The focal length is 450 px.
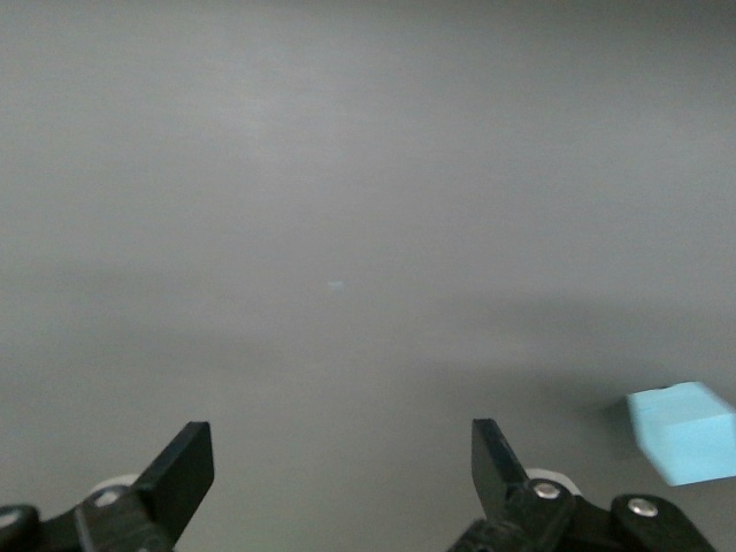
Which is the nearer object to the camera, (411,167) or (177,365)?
(411,167)

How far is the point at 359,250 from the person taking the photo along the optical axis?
0.438m

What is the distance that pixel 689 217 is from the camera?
1.293 ft

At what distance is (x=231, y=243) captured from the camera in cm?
45.4

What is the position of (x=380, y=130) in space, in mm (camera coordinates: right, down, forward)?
(8, -140, 414)

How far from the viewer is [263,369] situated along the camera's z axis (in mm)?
477

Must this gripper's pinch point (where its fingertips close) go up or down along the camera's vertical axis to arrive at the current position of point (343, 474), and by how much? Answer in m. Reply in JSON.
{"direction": "down", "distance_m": 0.151}

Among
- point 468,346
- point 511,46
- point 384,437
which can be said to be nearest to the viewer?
point 511,46

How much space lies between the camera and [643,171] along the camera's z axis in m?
0.392

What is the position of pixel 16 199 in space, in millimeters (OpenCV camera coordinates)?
(-382, -88, 475)

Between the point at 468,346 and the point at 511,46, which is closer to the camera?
the point at 511,46

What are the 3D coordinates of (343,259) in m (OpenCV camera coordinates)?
(-0.028, -0.021, 0.442)

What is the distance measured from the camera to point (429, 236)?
427mm

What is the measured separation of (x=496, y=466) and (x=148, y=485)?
3.59 inches

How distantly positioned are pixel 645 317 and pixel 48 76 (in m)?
0.630

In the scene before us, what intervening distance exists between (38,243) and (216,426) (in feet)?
0.917

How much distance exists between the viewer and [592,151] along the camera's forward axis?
1.293ft

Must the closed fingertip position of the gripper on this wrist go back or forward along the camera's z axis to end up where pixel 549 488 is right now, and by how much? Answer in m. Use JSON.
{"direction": "back", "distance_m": 0.059}

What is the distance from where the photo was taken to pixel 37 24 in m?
0.436

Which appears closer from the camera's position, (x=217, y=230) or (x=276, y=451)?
(x=217, y=230)

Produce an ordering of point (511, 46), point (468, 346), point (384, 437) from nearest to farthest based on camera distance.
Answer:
1. point (511, 46)
2. point (468, 346)
3. point (384, 437)

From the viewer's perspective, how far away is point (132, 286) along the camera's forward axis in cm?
47.8

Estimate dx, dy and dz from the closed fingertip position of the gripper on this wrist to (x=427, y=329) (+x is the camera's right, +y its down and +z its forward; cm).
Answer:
(6.6, -1.4, 28.1)

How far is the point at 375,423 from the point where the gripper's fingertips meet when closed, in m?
0.321

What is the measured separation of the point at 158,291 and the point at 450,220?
31.5cm

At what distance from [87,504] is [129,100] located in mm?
442

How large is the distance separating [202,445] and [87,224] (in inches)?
16.71
